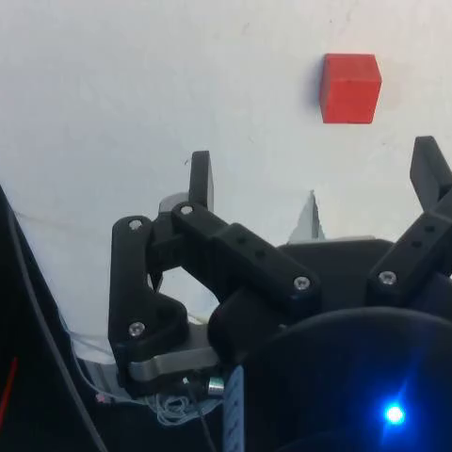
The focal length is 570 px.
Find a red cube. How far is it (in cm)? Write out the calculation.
Location: (351, 79)
Opposite edges: (350, 54), (350, 122)
Size in pixels = 122 − 54 = 68 px
True size ≈ 6.7 cm
Distance from the camera = focal length × true size ÷ size in pixels = 570 × 6.7 ÷ 68 = 56.2 cm
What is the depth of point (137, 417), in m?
1.083
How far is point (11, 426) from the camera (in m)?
1.088
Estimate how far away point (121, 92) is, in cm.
60.3
